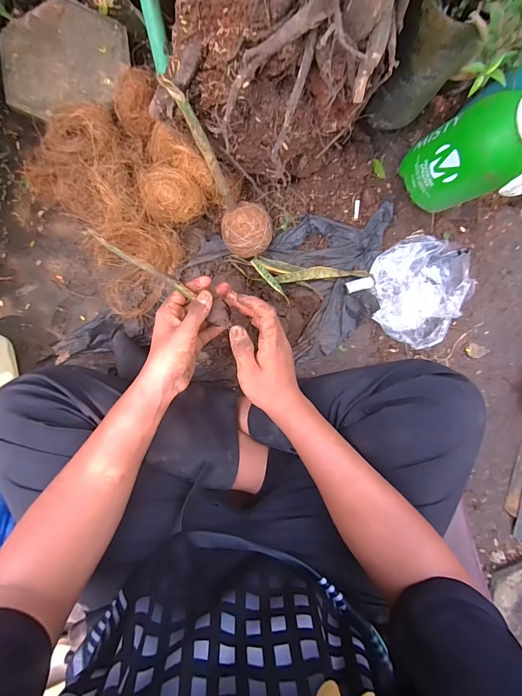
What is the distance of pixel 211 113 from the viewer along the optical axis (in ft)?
1.473

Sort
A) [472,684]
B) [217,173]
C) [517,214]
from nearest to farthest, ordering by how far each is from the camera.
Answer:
[472,684]
[217,173]
[517,214]

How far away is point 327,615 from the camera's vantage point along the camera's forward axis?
31.9cm

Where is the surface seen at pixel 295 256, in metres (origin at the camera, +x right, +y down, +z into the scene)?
(0.063, -0.168, 0.633)

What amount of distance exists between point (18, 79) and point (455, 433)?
0.821 m

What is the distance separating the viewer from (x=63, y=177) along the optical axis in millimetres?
508

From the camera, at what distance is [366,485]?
37.0 centimetres

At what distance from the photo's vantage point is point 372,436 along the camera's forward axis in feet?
1.377

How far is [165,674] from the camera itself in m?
0.246

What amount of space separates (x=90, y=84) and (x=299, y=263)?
45.2 centimetres

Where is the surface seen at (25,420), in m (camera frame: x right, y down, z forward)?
(-0.253, 0.077, 0.377)

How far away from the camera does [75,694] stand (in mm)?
245

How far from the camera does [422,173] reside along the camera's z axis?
0.568 m

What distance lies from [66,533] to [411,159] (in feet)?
2.346

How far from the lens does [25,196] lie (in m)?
0.613

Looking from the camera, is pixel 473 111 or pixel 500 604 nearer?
pixel 473 111

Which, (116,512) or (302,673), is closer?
(302,673)

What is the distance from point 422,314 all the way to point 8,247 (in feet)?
2.470

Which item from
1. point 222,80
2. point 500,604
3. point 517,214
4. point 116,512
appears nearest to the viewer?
point 116,512

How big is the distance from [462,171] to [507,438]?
0.504 metres

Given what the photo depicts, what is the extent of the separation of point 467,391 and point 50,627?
0.477 meters

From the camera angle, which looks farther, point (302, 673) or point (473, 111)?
point (473, 111)

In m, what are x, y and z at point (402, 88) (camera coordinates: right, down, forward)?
(0.213, -0.391, 0.513)
